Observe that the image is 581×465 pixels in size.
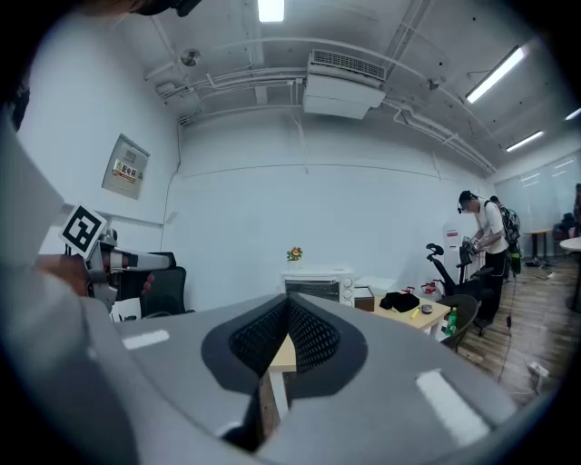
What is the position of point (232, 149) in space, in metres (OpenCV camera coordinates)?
(-0.770, -1.041, 1.588)

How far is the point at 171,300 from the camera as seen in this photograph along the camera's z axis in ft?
3.221

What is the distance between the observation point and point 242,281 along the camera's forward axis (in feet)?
4.595

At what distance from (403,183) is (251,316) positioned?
2.322m

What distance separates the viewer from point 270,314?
3.28 inches

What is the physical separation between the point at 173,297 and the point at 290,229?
1390 mm

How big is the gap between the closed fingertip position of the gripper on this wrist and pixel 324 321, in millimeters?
47

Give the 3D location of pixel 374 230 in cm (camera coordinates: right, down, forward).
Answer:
(99.2, 2.3, 149.3)

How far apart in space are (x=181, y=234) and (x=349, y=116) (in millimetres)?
2708

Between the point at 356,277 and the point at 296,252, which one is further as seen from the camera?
the point at 356,277

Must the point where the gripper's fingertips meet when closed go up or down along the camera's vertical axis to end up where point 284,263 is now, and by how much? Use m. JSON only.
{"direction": "down", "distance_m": 0.325}

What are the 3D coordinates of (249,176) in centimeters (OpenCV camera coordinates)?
(-50.3, -61.8, 154.9)

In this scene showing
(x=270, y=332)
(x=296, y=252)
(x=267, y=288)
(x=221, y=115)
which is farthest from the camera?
(x=221, y=115)

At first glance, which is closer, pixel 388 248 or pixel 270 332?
pixel 270 332

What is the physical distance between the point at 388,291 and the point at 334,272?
1.696 feet

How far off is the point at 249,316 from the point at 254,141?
2002mm

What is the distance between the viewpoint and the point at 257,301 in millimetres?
94

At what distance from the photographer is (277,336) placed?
88 millimetres

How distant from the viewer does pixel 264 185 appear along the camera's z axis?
1537mm

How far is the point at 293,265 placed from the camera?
2.634 feet

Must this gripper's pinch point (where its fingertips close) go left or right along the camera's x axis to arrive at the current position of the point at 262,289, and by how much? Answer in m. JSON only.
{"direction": "left", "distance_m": 0.300}

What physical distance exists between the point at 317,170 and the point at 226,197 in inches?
44.58

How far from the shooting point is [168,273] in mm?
1070

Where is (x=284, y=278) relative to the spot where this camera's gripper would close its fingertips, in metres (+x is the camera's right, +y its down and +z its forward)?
(-0.032, 0.241, 0.670)

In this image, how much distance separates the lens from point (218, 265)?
1.417 meters

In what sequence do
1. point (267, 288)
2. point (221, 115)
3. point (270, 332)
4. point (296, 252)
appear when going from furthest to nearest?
point (221, 115)
point (267, 288)
point (296, 252)
point (270, 332)

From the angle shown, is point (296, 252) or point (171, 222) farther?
point (171, 222)
